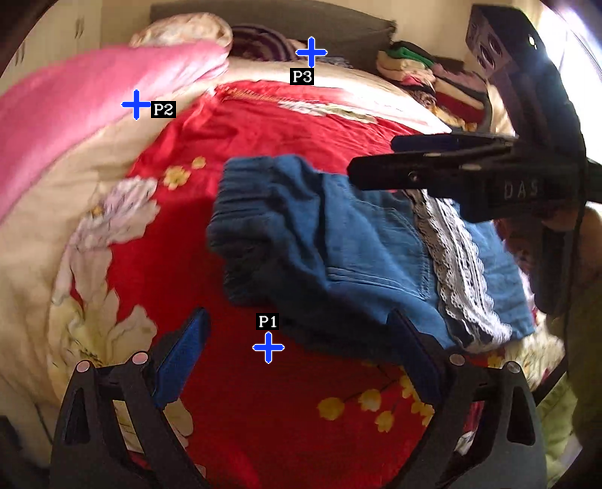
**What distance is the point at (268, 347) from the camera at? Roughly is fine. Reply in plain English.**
Roughly 13 centimeters.

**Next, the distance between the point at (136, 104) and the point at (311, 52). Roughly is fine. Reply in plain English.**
roughly 169 centimeters

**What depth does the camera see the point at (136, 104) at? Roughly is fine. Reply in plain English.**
That's 36 centimeters.

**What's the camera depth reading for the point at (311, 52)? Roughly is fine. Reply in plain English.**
I'd say 137 centimeters.

